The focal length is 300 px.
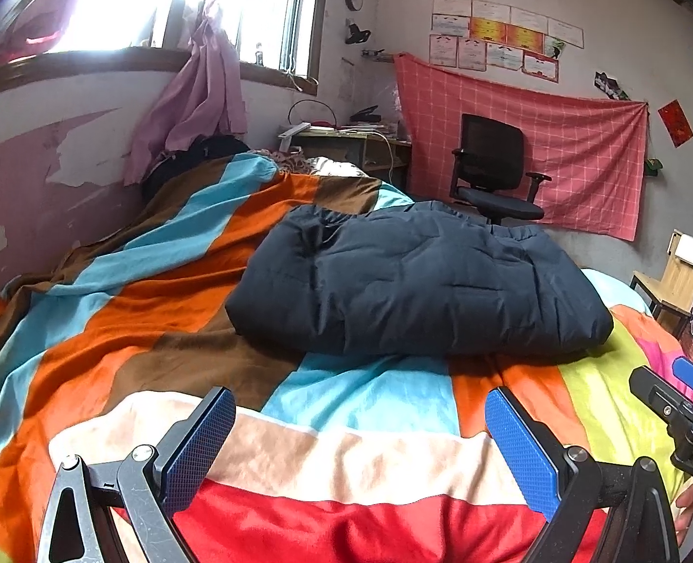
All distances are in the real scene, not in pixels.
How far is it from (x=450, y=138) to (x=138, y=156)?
1797 mm

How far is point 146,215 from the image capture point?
1.714ft

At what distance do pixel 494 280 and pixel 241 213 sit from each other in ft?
1.562

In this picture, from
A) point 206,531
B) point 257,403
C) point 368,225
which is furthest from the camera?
point 368,225

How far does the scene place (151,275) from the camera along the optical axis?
37.4cm

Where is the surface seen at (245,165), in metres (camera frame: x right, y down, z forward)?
(-0.250, -0.288, 0.669)

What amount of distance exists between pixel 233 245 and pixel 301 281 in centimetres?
22.6

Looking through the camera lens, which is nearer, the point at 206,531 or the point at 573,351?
the point at 206,531

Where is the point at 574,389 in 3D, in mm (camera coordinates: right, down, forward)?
(291, 132, 281)

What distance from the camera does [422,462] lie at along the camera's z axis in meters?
0.211

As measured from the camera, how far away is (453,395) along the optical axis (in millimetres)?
306

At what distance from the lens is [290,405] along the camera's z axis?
26.9 centimetres

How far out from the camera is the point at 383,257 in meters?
0.349

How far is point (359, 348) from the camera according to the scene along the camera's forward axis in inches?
12.28

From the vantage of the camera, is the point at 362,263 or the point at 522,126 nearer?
the point at 362,263

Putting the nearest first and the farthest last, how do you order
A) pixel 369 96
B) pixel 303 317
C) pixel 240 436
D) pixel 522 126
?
pixel 240 436, pixel 303 317, pixel 522 126, pixel 369 96

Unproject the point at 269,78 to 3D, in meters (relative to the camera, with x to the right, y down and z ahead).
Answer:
(-0.311, -0.819, 0.968)

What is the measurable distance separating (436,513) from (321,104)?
163.5 centimetres

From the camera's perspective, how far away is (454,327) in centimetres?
30.5

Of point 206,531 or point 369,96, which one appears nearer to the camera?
point 206,531

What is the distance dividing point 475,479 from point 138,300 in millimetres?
450

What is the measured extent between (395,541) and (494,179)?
75.22 inches

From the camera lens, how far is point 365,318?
0.306 metres
